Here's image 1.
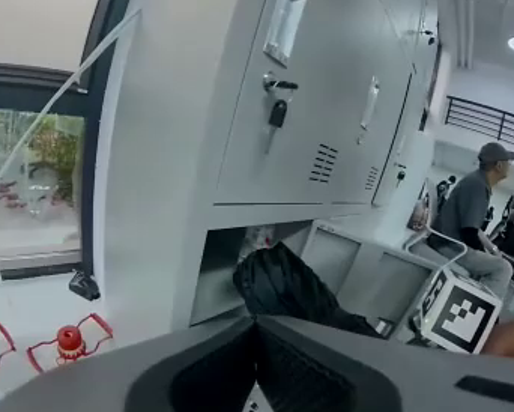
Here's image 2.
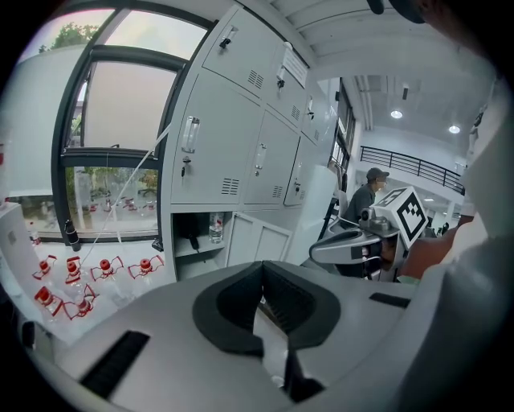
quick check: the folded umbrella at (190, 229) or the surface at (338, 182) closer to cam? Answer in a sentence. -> The folded umbrella at (190, 229) is in front.
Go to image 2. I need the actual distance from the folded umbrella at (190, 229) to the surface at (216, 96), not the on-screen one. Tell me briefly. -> Roughly 26.2 in in a straight line.
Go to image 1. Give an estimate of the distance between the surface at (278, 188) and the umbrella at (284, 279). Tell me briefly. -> Estimated: 4.8 in.
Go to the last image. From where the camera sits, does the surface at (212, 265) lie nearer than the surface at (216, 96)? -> No.
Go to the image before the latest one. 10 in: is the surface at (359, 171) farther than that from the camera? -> Yes.
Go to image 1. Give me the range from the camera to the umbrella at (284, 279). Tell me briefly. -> Roughly 11.4 in from the viewpoint.
